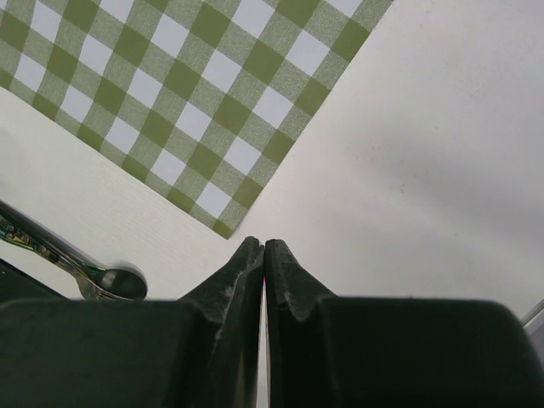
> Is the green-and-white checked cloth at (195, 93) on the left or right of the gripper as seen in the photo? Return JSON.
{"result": "left"}
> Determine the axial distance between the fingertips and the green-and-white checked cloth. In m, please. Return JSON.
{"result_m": 0.164}
